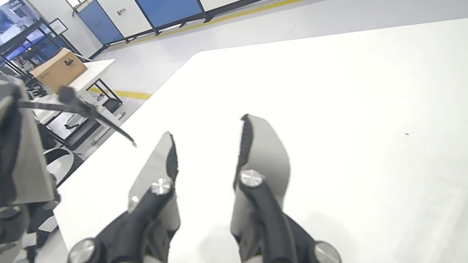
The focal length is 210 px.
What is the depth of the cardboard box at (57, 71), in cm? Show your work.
Real size: about 30.0 cm
Edge pixels: (42, 83), (77, 57)
Size in the image = sqrt((77 - 42)^2 + (83 - 57)^2) = 44 px
Depth = focal length * real size / size in the image = 210 * 30.0 / 44 = 143.2 cm
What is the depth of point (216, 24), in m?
2.620
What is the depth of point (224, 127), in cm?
36.8
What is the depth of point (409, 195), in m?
0.192
